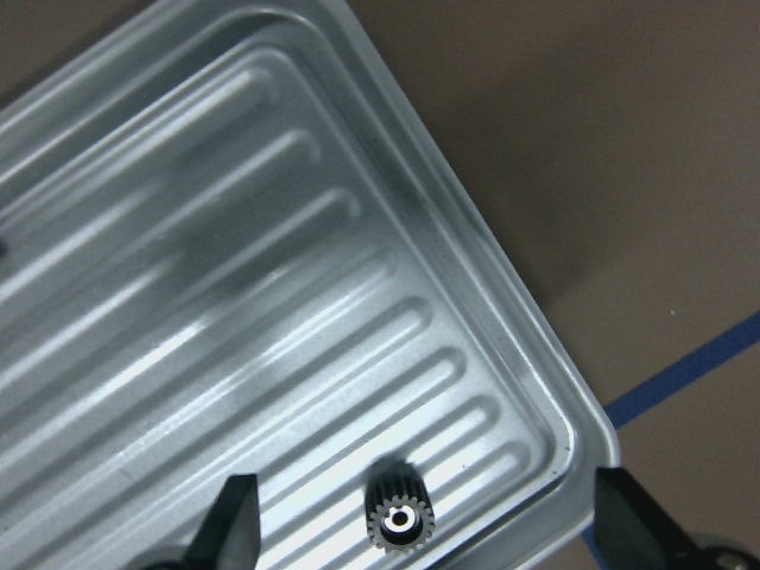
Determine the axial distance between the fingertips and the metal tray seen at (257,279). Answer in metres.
About 0.012 metres.
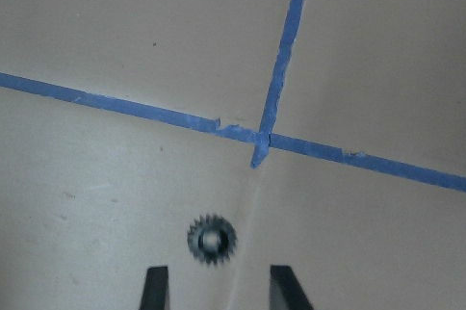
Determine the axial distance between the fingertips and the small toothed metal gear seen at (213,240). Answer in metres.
About 0.163 metres.
